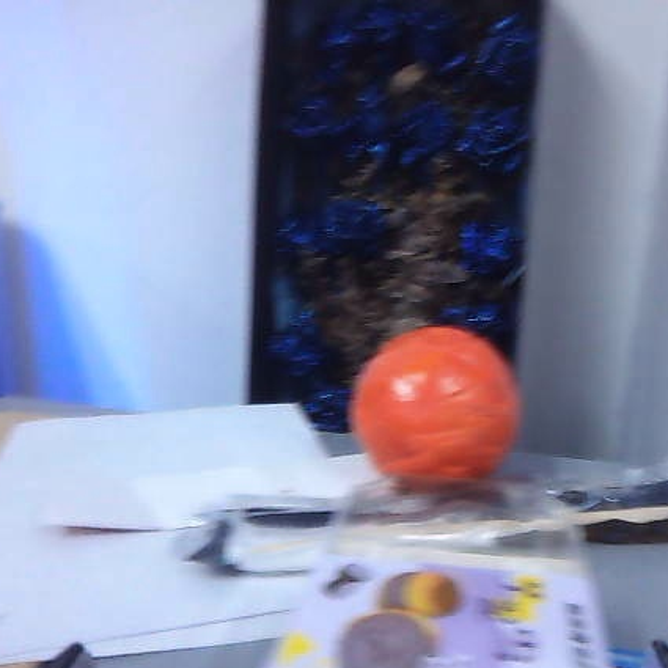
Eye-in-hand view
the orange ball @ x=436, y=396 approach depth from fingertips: 19.1 cm.
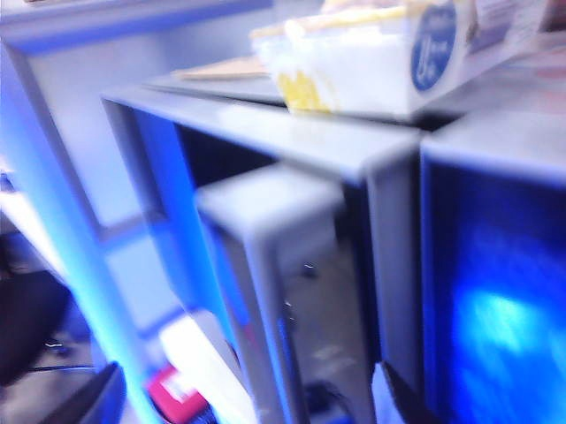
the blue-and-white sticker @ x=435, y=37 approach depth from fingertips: 8.0 cm.
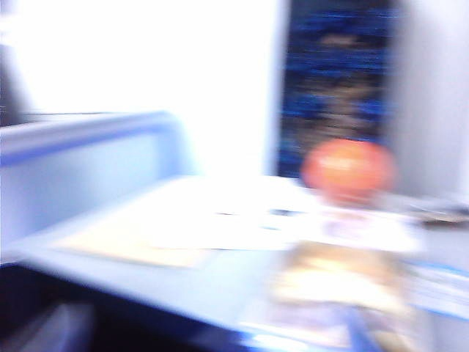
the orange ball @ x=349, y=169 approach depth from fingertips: 24.1 cm.
